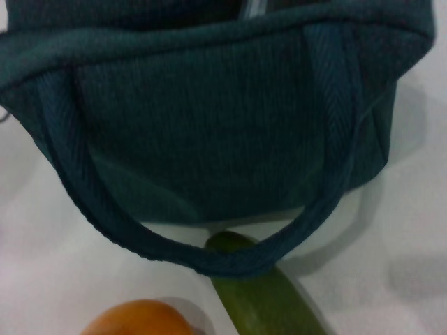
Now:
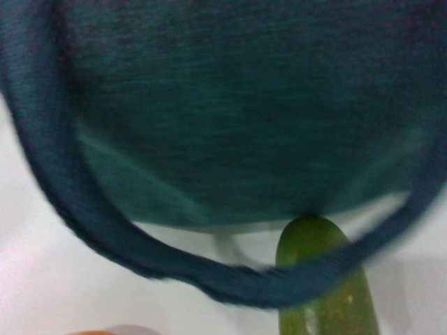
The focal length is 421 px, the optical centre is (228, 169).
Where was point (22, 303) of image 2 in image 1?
[76, 286]
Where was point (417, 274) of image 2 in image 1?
[394, 245]
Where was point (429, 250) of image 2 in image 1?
[404, 225]
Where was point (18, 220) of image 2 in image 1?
[67, 220]
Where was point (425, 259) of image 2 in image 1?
[400, 232]
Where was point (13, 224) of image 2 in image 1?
[63, 224]
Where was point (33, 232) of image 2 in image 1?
[80, 229]
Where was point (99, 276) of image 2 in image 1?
[136, 261]
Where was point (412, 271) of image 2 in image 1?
[390, 243]
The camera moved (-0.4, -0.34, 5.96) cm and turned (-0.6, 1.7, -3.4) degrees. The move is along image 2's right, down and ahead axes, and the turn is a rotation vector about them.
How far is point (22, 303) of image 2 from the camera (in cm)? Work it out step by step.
Match in image 1: (76, 286)
Lens distortion: small
With the camera's turn undone = (76, 286) rotated by (0.6, -1.7, 3.4) degrees = (56, 273)
Disparity in x = 56 - 22 = 34 px
Pixels from centre = 56 - 228 = -172 px
Depth = (focal length * move right - pixels from centre * move ahead) / disparity = (421 * (-0.4) - (-172) * 5.96) / 34 = (-168.4 - (-1025.12)) / 34 = 856.72 / 34 = 25.2 cm
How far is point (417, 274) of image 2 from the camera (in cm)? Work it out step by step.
Match in image 1: (394, 245)
Lens distortion: small
With the camera's turn undone = (394, 245) rotated by (0.6, -1.7, 3.4) degrees = (375, 249)
Disparity in x = 375 - 417 = -42 px
Pixels from centre = 375 - 228 = 147 px
Depth = (focal length * move right - pixels from centre * move ahead) / disparity = (421 * (-0.4) - 147 * 5.96) / (-42) = (-168.4 - 876.12) / (-42) = -1044.52 / (-42) = 24.9 cm
